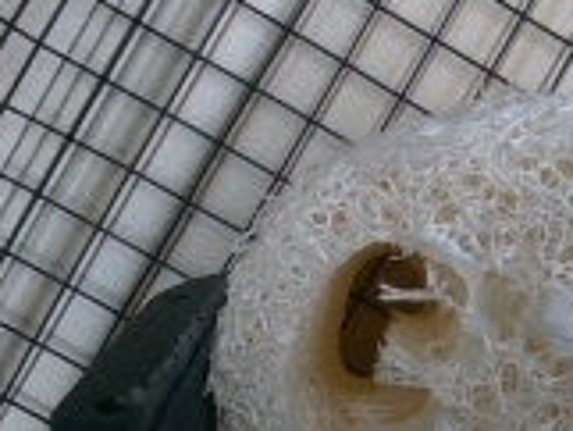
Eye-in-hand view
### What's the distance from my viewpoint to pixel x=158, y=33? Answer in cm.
16.0 cm.

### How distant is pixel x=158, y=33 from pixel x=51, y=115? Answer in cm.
2.6 cm.

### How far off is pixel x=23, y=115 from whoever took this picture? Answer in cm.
16.0 cm.

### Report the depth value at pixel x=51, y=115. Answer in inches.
6.4 in.

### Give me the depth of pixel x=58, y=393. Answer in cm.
16.1 cm.

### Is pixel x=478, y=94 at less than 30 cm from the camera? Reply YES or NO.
YES.

